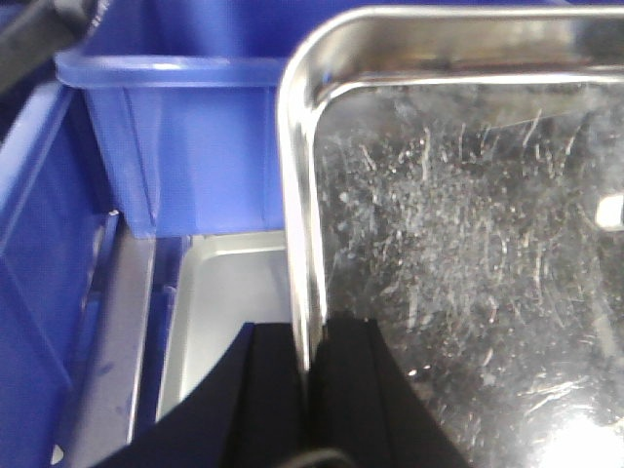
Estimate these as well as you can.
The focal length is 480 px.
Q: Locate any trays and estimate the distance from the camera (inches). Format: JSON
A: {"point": [186, 146], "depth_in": 14.4}
